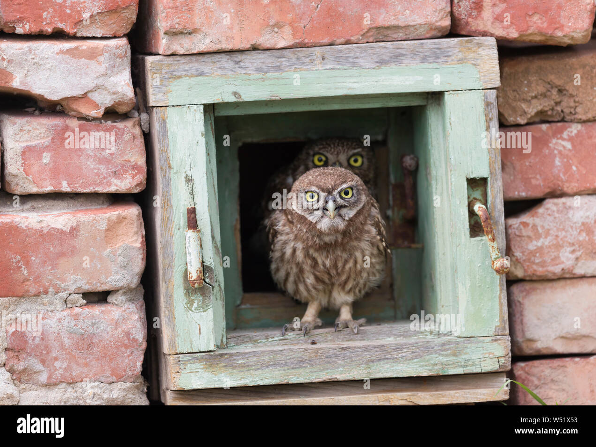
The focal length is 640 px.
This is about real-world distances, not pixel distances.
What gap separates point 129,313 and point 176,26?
3.47 feet

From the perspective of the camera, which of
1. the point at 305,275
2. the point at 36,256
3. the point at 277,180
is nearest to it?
the point at 36,256

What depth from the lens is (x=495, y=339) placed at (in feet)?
8.14

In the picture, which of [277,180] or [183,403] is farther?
[277,180]

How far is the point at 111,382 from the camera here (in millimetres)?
2400

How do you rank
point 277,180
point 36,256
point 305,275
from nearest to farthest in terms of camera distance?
point 36,256 → point 305,275 → point 277,180

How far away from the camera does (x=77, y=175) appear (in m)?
2.31

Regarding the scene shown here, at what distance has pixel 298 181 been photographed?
3.14 m

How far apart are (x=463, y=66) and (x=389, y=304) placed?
1.28 metres

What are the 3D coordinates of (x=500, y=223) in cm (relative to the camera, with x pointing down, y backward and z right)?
(0, -246, 78)

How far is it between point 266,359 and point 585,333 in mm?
1342

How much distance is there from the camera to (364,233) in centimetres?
303

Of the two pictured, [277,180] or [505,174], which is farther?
[277,180]

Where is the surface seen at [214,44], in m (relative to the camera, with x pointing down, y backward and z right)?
(-0.65, -2.31, -0.30)

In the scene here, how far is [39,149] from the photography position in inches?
89.8

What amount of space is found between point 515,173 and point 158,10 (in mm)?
1548

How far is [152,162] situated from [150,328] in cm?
72

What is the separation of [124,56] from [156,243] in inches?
27.4

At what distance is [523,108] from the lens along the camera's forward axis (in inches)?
104

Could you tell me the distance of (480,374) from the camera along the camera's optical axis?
256 centimetres
